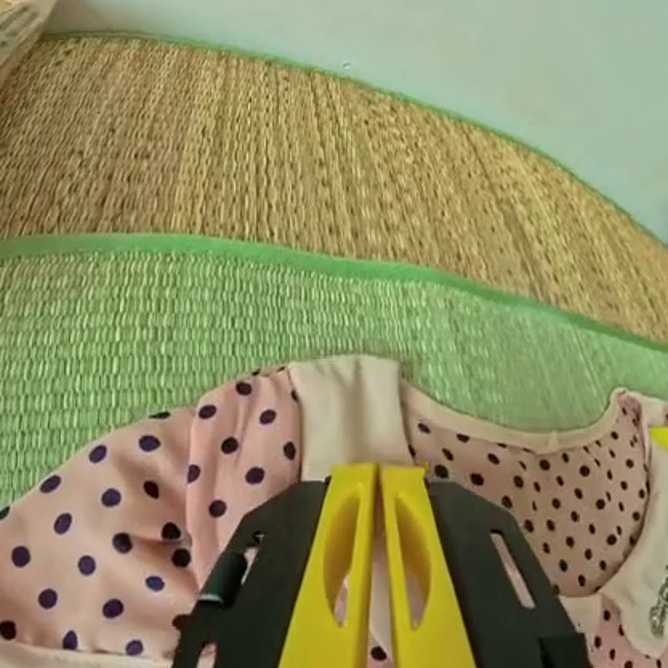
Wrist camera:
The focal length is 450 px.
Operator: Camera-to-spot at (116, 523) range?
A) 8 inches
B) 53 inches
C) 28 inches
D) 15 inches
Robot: A)
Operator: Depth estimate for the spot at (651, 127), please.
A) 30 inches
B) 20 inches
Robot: A)
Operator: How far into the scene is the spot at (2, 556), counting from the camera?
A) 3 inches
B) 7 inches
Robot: B)
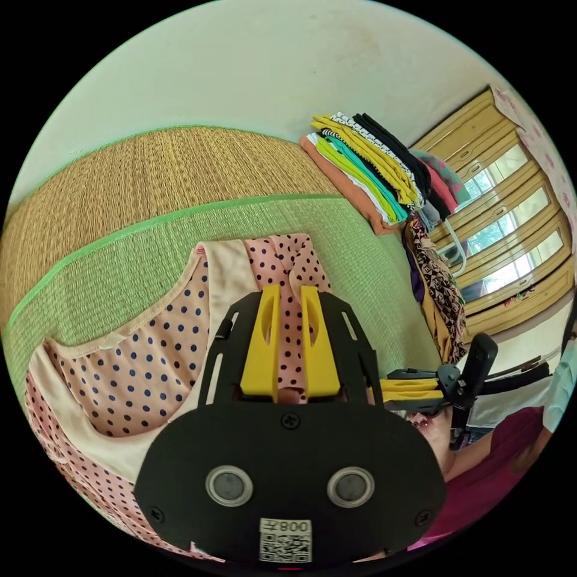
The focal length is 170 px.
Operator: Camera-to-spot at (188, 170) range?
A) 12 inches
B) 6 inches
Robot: A)
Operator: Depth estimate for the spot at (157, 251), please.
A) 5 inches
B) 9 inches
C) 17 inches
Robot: B)
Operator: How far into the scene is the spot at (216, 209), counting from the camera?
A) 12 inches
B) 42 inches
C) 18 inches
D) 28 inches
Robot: A)
